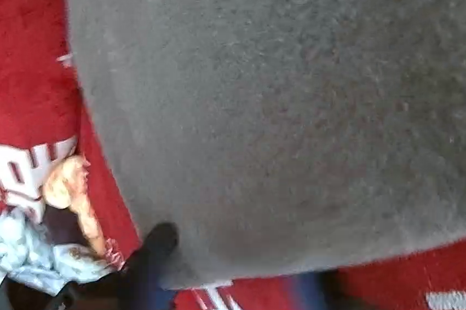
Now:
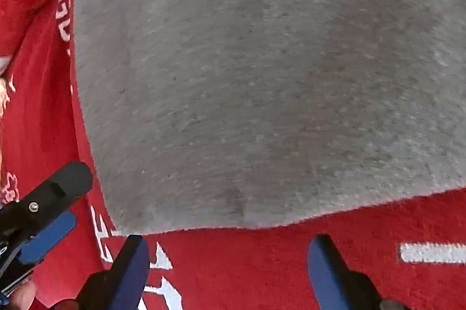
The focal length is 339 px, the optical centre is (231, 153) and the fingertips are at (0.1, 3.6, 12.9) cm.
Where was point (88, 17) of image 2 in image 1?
[97, 97]
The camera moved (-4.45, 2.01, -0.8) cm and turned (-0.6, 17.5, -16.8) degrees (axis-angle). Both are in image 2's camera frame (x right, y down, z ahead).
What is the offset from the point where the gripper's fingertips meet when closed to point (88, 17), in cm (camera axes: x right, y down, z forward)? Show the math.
Match in image 1: (97, 97)
Lens distortion: too large to triangulate
Estimated depth: about 19.0 cm
Right of the camera: about -9.1 cm
Down from the camera: about -8.7 cm
From the fingertips = (right, down, depth) - fingertips = (-9.1, -8.7, 19.0) - (0.1, 3.6, 12.9) = (-9.2, -12.3, 6.1) cm
Between the fingers? no
